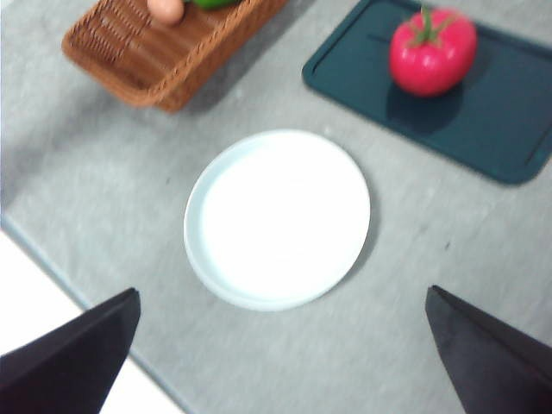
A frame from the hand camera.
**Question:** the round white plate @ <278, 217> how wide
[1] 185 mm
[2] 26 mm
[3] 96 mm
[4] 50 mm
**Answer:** [1] 185 mm

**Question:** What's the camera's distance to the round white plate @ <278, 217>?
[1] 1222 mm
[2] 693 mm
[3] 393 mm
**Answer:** [3] 393 mm

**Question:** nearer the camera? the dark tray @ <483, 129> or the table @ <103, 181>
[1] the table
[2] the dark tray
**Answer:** [2] the dark tray

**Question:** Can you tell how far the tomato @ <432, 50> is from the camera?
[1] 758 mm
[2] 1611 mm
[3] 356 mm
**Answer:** [3] 356 mm

